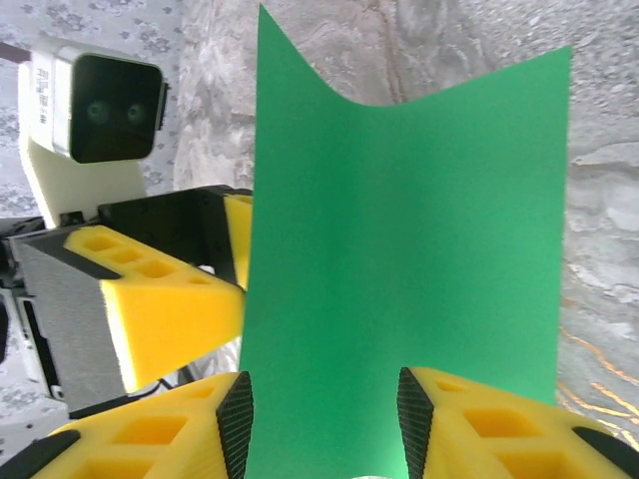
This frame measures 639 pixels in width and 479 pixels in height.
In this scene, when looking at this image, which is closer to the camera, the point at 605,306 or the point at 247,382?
the point at 247,382

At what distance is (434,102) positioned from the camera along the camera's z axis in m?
0.180

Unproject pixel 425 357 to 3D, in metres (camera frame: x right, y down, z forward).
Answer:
(0.047, 0.053, 0.175)

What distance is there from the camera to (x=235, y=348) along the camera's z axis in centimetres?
41.0

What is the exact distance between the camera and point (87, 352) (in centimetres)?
11.8

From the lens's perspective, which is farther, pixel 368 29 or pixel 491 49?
pixel 368 29

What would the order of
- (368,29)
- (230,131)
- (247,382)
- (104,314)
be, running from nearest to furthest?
(247,382) → (104,314) → (368,29) → (230,131)

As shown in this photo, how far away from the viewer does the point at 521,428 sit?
0.218 feet

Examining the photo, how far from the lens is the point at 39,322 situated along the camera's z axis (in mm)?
125

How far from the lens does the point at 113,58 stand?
150mm

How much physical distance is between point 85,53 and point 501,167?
162mm

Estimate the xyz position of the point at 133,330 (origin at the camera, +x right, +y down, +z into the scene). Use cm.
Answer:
(-5.3, 2.6, 11.0)

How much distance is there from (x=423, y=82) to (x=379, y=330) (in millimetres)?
122

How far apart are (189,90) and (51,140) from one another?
47.7 centimetres

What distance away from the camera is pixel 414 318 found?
181 mm

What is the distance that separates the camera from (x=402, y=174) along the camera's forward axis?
19.2 centimetres

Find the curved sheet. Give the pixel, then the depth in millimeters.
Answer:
(409,221), 187 millimeters

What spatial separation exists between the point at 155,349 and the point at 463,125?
147mm
